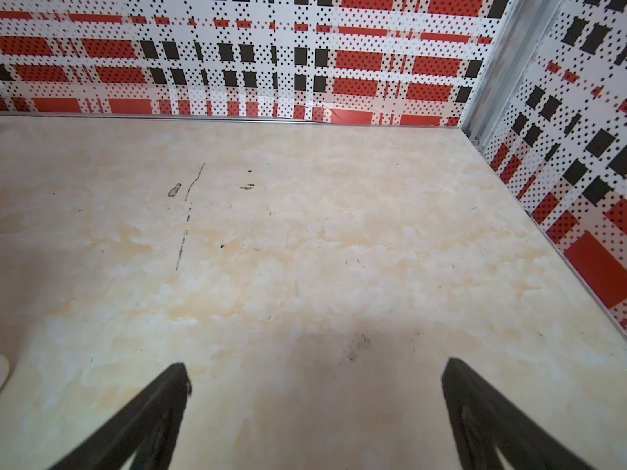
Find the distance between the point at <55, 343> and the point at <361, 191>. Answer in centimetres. About 28.5 centimetres
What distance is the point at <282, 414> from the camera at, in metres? About 0.158 metres
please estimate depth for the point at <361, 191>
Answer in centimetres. About 30.1 centimetres
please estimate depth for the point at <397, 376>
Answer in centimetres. About 17.7 centimetres
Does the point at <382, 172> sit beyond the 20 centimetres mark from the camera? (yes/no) Yes
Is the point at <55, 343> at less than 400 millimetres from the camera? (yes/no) Yes
